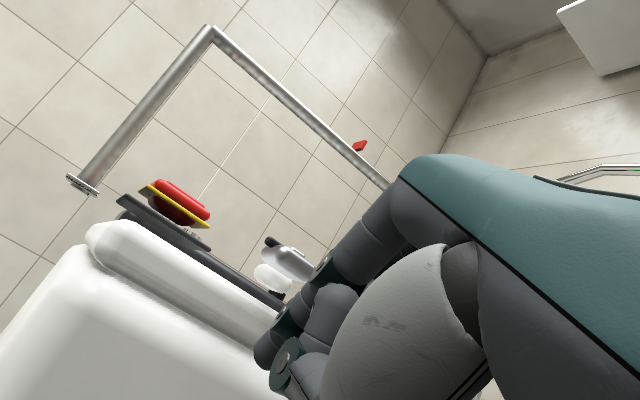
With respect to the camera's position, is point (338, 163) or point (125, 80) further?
point (338, 163)

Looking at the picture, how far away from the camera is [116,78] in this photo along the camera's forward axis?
1.541m

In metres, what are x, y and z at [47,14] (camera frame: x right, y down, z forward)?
(-0.913, -0.621, 1.447)

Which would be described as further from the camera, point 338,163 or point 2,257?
point 338,163

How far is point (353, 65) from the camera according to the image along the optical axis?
80.79 inches

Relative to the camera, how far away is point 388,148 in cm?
212.8

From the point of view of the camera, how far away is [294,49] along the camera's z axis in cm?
190.1

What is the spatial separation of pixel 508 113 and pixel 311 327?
7.087ft

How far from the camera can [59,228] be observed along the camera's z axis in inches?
56.33

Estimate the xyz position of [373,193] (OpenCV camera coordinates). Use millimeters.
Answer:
(256, -31, 2069)

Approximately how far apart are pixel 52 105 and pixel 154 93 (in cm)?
99.9

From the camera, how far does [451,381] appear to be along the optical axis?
3.17 inches

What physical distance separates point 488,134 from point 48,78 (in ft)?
5.981

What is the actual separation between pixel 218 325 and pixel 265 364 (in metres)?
0.210

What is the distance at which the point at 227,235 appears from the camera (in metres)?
1.708

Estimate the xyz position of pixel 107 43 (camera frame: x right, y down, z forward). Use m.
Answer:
(-0.754, -0.555, 1.533)

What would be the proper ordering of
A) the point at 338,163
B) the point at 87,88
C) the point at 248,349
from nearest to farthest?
the point at 248,349 → the point at 87,88 → the point at 338,163

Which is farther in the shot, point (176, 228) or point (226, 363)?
point (176, 228)

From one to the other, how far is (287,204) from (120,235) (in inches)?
59.91

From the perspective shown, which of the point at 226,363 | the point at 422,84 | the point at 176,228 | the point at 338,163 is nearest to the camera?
the point at 226,363

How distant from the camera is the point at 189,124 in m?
1.659

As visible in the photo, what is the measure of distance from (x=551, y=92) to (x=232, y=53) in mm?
1654

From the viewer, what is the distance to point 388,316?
0.278ft
